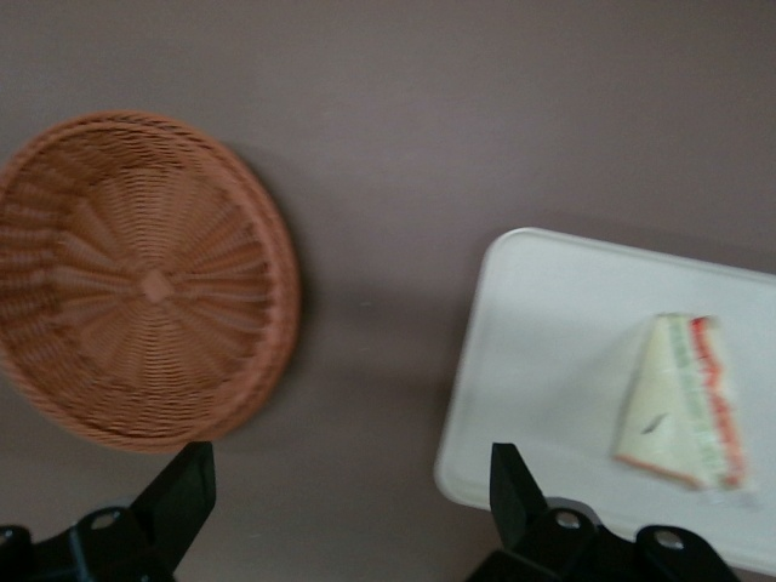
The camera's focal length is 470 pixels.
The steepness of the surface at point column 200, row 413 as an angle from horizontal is 63 degrees.
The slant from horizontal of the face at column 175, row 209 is 1 degree.
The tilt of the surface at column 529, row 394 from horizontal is 0 degrees.
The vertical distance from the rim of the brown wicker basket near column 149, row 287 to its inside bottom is 45 mm.
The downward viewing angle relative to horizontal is 80 degrees.
